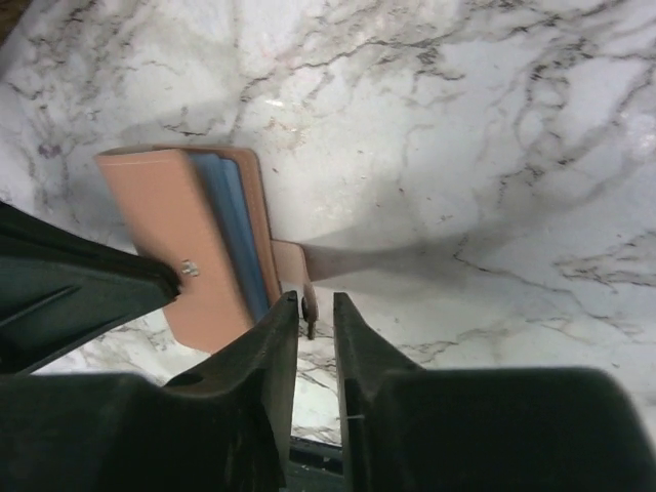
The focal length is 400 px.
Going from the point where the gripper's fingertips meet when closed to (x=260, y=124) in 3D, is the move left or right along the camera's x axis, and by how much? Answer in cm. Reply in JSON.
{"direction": "left", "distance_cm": 2.1}

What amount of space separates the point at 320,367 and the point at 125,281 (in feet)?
0.34

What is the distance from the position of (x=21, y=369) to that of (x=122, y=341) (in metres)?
0.15

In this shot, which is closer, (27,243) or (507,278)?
(507,278)

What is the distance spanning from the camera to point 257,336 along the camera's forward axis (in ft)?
0.33

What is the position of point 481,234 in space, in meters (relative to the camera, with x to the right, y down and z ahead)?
(0.051, -0.005, 0.135)

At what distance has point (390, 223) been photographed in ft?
0.49

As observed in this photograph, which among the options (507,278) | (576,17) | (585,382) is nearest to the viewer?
(585,382)

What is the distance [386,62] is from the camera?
12.3cm

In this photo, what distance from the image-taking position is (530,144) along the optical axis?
0.12 meters

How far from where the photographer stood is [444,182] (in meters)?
0.13

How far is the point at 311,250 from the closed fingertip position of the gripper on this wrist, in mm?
31

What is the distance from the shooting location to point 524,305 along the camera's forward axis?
0.460 ft

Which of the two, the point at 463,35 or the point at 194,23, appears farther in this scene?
the point at 194,23

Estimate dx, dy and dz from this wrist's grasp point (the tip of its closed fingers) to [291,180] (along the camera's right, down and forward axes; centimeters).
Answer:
(-1.0, -4.7, 1.2)

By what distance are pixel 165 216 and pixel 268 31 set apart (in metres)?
0.08

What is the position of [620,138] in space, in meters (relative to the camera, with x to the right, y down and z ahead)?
(0.077, -0.029, 0.105)

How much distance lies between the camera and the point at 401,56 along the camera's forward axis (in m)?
0.12

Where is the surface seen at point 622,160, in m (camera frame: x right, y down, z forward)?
(0.079, -0.024, 0.107)

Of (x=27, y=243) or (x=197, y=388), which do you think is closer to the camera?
(x=197, y=388)

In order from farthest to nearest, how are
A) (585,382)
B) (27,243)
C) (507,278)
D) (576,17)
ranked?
(27,243) > (507,278) > (576,17) > (585,382)

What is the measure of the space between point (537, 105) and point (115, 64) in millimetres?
171

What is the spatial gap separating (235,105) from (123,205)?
2.78 inches

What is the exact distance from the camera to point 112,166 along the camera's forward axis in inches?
6.65

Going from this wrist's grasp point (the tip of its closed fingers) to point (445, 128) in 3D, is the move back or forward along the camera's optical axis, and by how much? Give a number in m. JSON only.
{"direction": "back", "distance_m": 0.024}

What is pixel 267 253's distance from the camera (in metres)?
0.18
